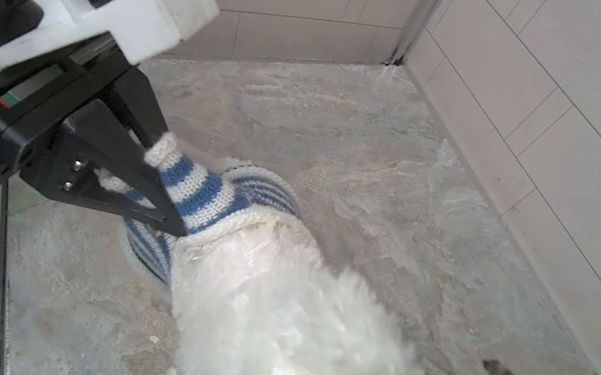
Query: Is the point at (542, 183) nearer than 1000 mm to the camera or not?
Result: Yes
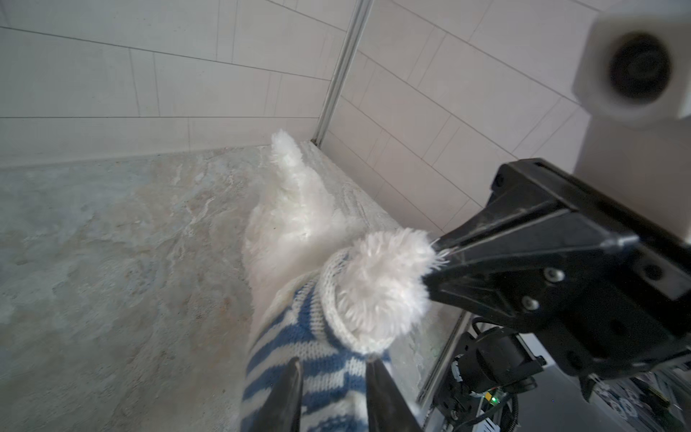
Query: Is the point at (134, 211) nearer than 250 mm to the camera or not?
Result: No
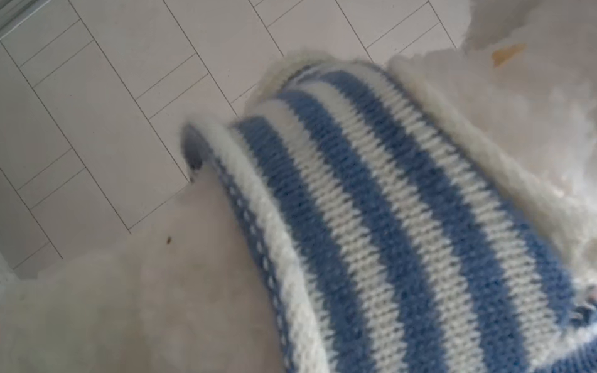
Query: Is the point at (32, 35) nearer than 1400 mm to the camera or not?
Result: Yes
